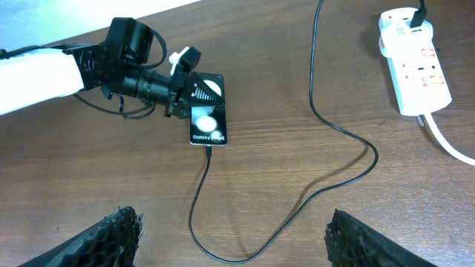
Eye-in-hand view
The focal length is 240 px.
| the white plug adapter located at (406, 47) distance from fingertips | 17.6in |
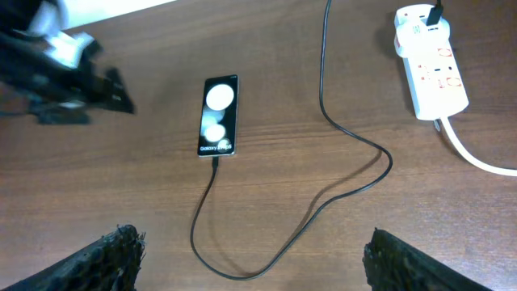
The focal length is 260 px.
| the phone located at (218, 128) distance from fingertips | 15.7in |
